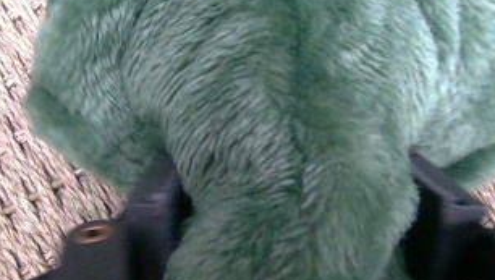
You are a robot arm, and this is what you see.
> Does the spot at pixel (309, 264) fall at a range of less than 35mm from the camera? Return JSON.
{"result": false}
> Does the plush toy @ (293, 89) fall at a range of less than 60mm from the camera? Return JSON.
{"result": false}
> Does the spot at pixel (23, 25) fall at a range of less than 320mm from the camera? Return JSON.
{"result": true}
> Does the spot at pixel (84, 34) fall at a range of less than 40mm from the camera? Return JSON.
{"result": false}
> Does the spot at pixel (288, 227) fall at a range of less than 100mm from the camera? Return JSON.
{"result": true}
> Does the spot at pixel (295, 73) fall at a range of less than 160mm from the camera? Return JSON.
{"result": true}
